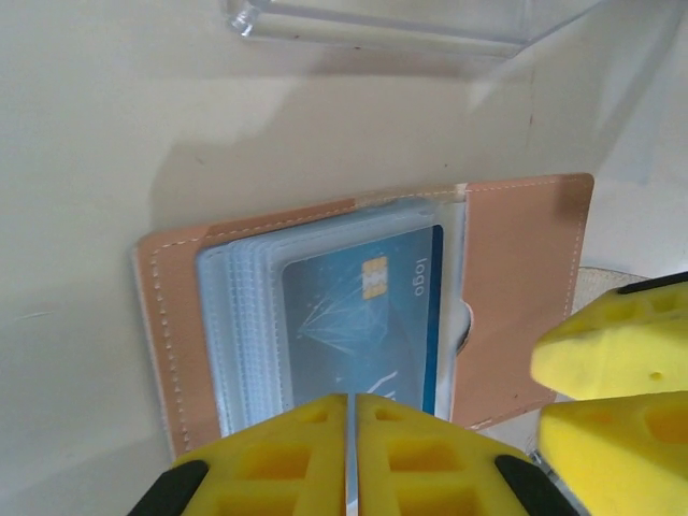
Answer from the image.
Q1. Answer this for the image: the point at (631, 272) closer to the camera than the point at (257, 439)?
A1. No.

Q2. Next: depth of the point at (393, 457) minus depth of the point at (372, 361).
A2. -5.4 centimeters.

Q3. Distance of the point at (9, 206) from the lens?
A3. 7.5 centimeters.

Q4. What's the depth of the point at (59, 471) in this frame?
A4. 9.2 centimeters.

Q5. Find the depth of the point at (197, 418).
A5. 10.4 centimeters.

